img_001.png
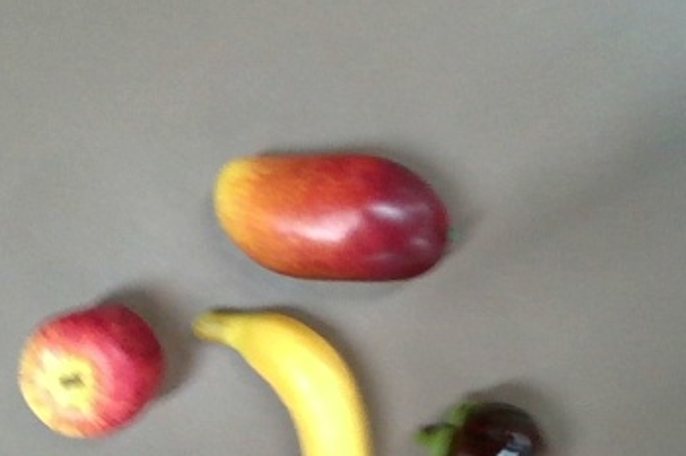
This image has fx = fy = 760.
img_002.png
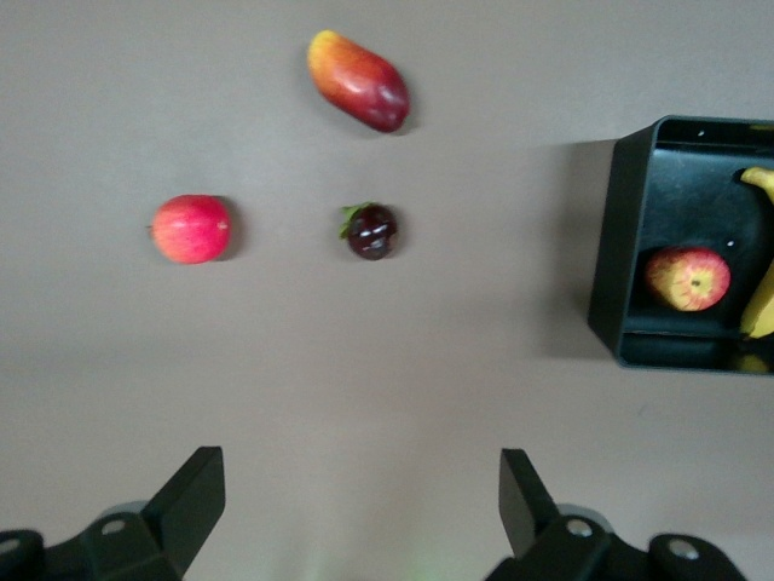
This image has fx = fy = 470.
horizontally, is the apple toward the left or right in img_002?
right

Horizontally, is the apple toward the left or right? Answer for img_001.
left

